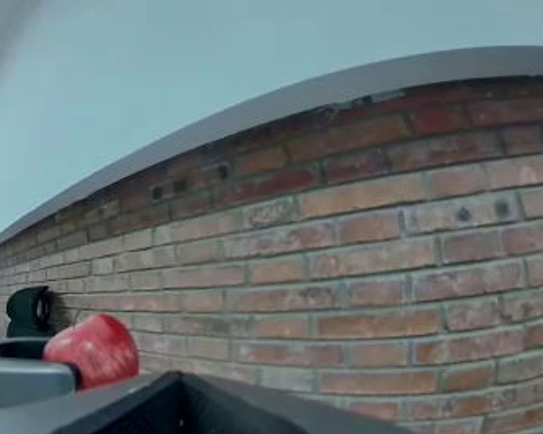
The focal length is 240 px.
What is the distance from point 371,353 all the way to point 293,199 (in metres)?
0.326

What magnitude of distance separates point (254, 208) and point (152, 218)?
276 millimetres

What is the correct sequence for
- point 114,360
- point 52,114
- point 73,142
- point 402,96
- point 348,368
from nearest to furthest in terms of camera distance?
point 114,360
point 348,368
point 402,96
point 73,142
point 52,114

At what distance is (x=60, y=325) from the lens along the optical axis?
65.1cm

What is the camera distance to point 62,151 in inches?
20.47

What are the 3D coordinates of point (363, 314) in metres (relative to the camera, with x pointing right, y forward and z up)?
(0.175, 0.440, -0.171)

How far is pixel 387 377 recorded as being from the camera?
41.0 centimetres

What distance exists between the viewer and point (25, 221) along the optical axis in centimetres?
62.9

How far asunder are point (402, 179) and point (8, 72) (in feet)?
5.864

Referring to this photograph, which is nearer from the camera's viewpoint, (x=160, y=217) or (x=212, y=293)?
(x=212, y=293)

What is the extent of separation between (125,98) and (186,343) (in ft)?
1.962

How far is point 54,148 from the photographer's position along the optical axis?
535mm

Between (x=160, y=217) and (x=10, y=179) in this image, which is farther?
(x=10, y=179)

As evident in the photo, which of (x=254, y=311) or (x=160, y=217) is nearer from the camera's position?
(x=254, y=311)

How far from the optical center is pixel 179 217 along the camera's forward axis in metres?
0.560

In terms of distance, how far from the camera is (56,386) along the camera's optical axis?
0.305 feet

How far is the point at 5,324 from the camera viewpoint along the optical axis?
827 millimetres

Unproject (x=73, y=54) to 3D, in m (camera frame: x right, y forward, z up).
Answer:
(-0.569, 0.561, 0.557)

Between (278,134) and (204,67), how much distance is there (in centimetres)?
19.4

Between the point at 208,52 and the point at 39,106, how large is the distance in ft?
2.285

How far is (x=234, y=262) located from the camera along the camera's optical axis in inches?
20.25

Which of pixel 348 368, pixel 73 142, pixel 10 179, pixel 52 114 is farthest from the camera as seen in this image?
pixel 10 179

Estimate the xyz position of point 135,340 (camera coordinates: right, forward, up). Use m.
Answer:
(-0.365, 0.556, -0.345)
